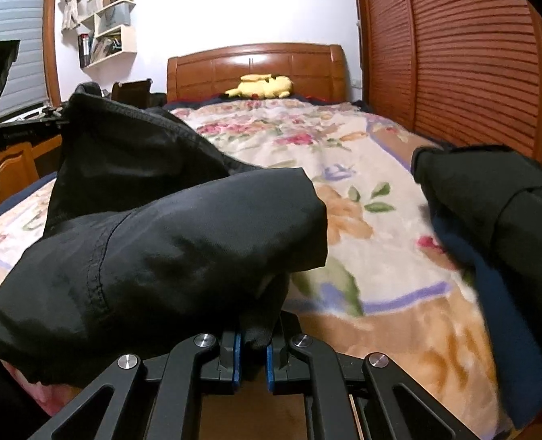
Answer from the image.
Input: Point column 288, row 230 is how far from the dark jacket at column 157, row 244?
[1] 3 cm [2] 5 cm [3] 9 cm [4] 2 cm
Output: 2
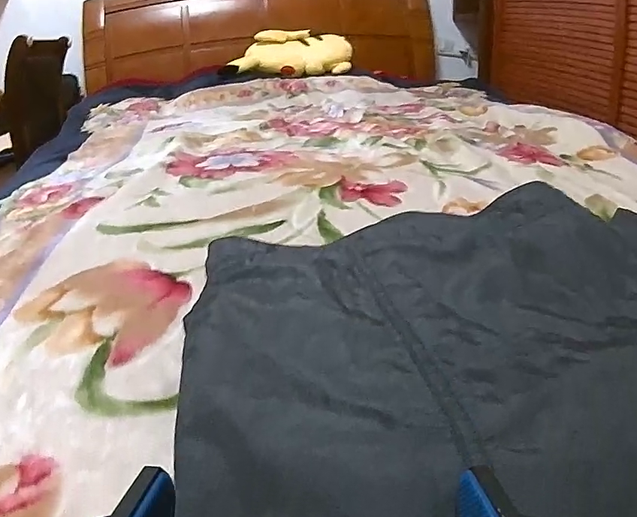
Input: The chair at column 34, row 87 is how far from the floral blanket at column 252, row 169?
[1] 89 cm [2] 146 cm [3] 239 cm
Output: 1
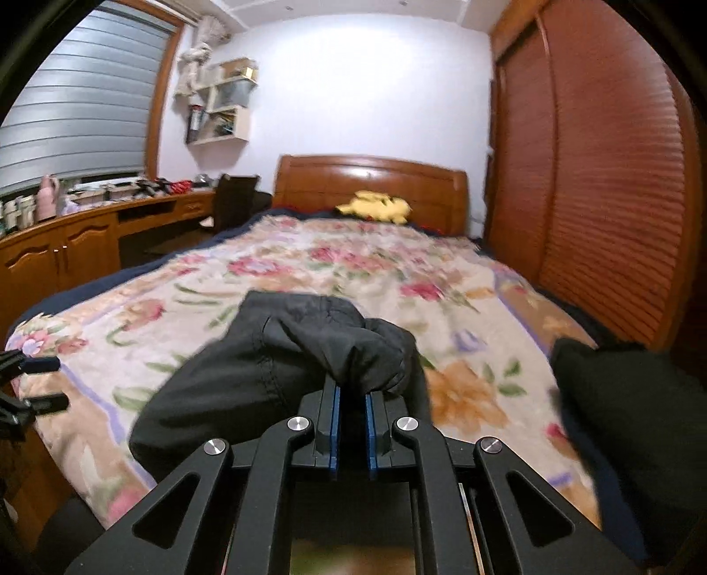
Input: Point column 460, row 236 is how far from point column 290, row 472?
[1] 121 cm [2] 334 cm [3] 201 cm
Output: 3
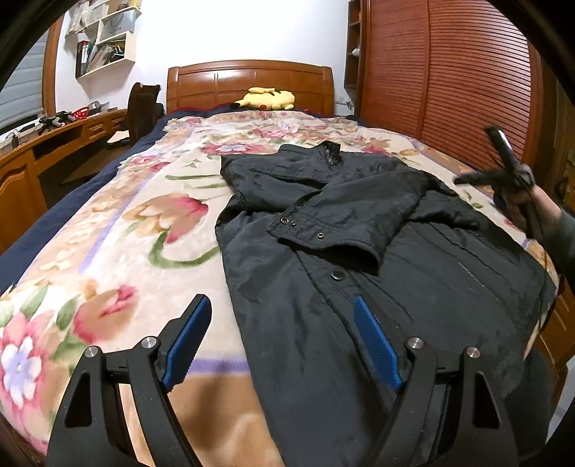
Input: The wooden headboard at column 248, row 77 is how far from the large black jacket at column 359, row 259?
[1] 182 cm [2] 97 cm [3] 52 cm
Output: 1
